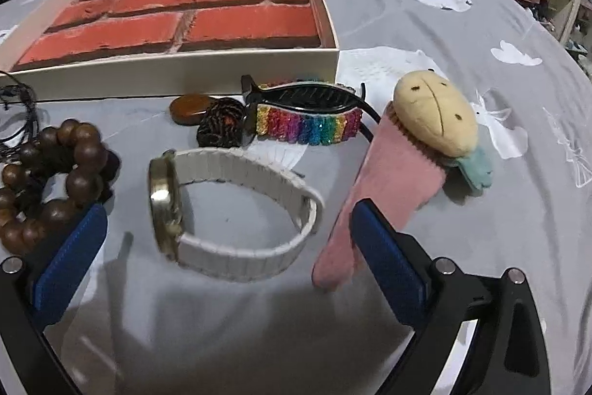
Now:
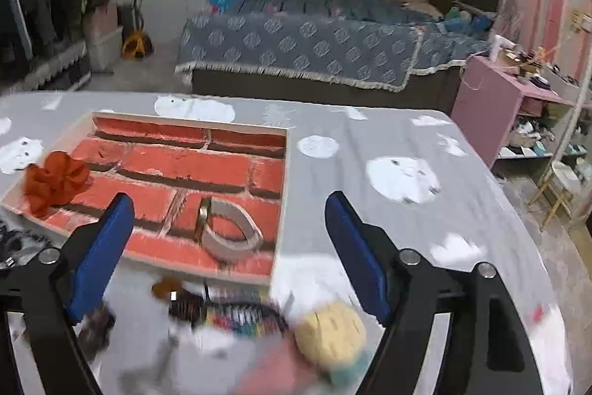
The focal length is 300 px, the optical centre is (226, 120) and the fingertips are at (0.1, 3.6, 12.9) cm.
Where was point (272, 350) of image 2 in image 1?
[366, 150]
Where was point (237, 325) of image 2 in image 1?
[307, 122]
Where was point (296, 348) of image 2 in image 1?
[402, 134]
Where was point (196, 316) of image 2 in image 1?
[243, 122]
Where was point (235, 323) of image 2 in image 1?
[303, 119]
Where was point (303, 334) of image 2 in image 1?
[409, 95]
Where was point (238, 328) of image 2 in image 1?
[309, 126]
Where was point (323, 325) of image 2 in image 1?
[432, 85]
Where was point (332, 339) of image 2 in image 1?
[449, 100]
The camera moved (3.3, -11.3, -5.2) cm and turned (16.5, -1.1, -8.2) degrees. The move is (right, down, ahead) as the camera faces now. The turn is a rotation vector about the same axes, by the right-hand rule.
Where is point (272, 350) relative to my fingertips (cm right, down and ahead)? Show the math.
Same point in image 1: (366, 150)
Lens distortion: large, but it mostly cancels out here
With the camera's turn undone = (366, 150) rotated by (-16.5, 1.1, 8.2) degrees = (373, 266)
Parallax in x = 373 − 272 = 101 px
Pixels from centre = 373 − 226 = 147 px
Depth = (focal length × move right − pixels from centre × move ahead) / parallax = (300 × 3.3 − 147 × (-5.2)) / 101 = (990 − (-764.4)) / 101 = 1754.4 / 101 = 17.4 cm
Right of the camera ≈ 3.5 cm
Down from the camera ≈ 17.3 cm
Offset = (right, down, depth) − fingertips = (3.5, 17.3, 17.4) − (0.1, 3.6, 12.9) = (3.4, 13.7, 4.5) cm
Between the fingers? no
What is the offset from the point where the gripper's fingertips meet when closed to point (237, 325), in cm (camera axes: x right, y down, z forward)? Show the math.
Same point in image 1: (307, 122)
Lens distortion: too large to triangulate
Estimated depth ≈ 19.5 cm
Right of the camera ≈ 0.9 cm
Down from the camera ≈ 16.2 cm
Offset = (right, down, depth) − fingertips = (0.9, 16.2, 19.5) − (0.1, 3.6, 12.9) = (0.8, 12.6, 6.6) cm
Between the fingers? no
